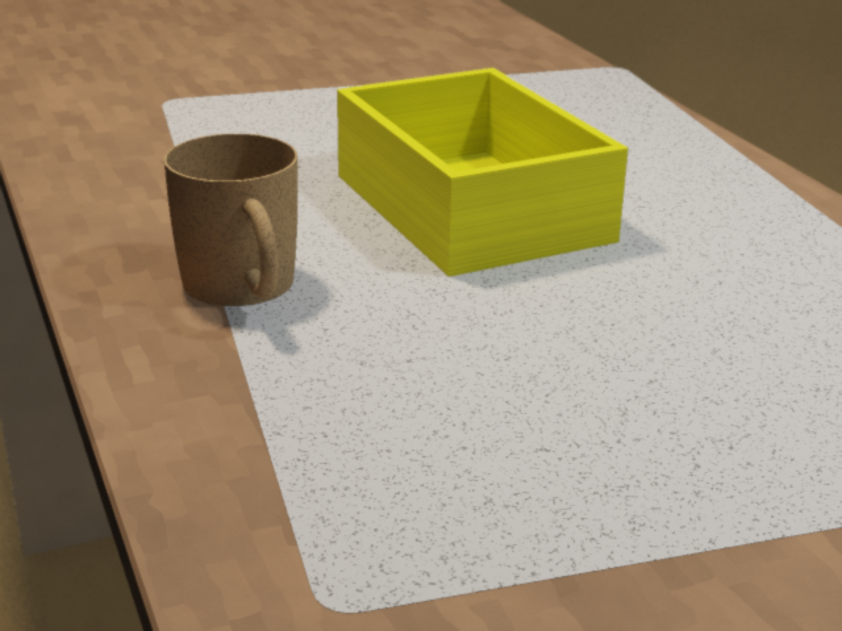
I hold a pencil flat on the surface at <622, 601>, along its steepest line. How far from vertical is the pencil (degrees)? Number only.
90
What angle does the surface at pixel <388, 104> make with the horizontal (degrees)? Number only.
90
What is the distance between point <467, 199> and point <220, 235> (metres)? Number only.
0.151
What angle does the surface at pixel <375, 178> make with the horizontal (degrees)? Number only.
90
